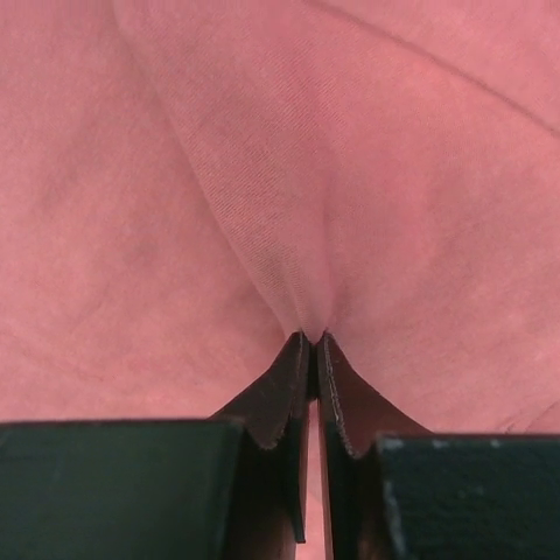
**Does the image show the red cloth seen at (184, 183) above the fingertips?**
yep

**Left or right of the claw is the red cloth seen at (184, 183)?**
left

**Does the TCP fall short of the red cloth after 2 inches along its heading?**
nope

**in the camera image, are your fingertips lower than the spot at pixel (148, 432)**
nope

